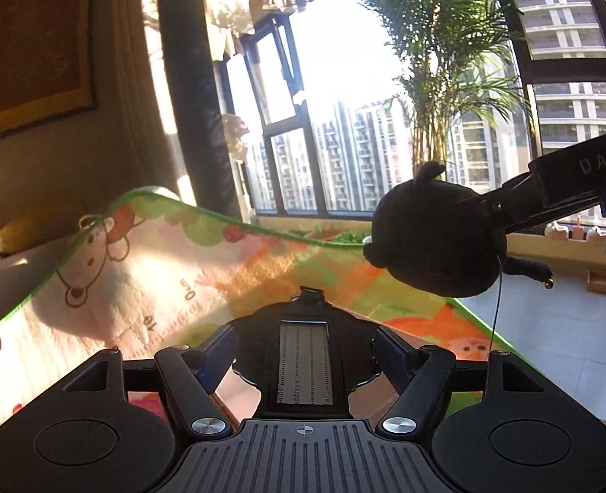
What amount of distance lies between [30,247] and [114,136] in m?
0.593

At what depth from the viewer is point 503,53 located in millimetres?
1359

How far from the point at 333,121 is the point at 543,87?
1857mm

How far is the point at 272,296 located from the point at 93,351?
0.404 meters

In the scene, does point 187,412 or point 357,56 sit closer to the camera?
point 187,412

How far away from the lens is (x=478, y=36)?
4.350 feet

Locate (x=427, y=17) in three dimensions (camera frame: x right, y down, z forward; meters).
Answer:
(0.722, -1.343, 1.437)

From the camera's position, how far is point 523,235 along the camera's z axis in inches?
64.89

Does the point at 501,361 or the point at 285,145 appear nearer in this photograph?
the point at 501,361

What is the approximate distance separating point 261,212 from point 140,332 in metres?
3.481

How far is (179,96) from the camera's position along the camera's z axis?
1.106m

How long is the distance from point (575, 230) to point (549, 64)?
3.243 feet

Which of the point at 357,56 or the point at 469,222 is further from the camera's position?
the point at 357,56

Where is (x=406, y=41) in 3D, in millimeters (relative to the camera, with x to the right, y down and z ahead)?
(633, -1256, 1623)

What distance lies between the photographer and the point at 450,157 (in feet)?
5.965

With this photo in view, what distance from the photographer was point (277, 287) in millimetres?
634

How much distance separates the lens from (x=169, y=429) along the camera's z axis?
5.5 centimetres

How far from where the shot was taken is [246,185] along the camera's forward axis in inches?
160.96

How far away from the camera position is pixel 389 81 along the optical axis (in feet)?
7.172

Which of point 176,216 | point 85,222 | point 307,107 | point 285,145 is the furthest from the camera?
point 285,145

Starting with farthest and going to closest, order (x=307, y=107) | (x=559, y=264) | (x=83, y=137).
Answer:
(x=307, y=107), (x=559, y=264), (x=83, y=137)

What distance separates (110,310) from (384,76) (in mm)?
2401

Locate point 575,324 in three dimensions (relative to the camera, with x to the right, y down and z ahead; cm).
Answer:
(123.7, 34.6, 104.5)
